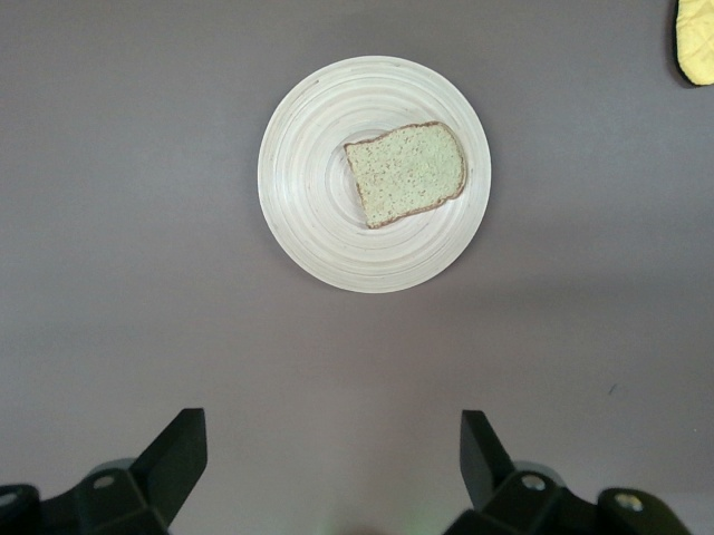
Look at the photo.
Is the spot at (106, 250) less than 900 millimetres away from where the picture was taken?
Yep
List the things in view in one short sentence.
A slice of bread on a white plate, part of a yellow fabric item, and two black gripper parts are in view on a grey surface.
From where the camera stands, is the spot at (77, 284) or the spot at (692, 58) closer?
spot at (692, 58)
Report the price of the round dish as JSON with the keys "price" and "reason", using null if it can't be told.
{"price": null, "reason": "The price can't be told from the photo."}
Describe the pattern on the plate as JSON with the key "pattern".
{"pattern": "concentric circular streaks"}
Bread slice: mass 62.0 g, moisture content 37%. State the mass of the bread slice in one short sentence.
The bread slice has a mass of 62.0 g.
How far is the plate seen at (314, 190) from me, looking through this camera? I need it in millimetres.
595
